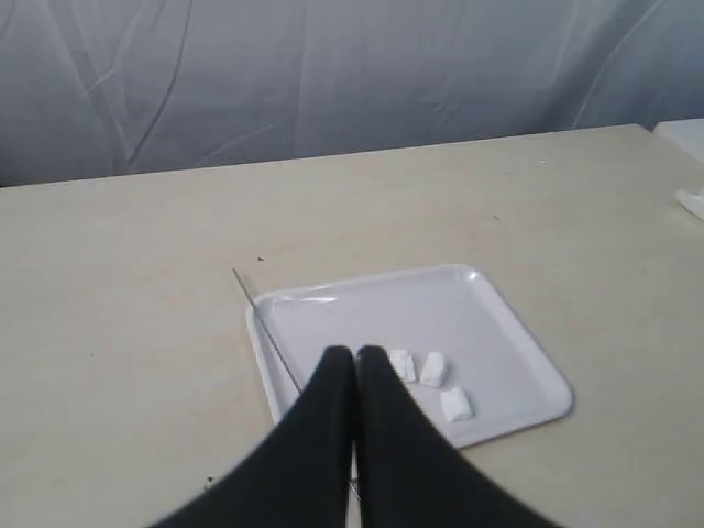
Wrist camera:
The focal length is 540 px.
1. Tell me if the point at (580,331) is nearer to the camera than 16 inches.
No
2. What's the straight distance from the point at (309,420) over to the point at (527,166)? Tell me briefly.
About 30.4 inches, straight-line.
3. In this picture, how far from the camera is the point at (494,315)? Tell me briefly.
Approximately 21.6 inches.
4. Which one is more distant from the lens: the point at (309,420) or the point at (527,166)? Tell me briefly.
The point at (527,166) is further away.
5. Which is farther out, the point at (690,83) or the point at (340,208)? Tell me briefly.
That would be the point at (690,83).
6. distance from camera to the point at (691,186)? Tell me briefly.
I'd estimate 32.2 inches.
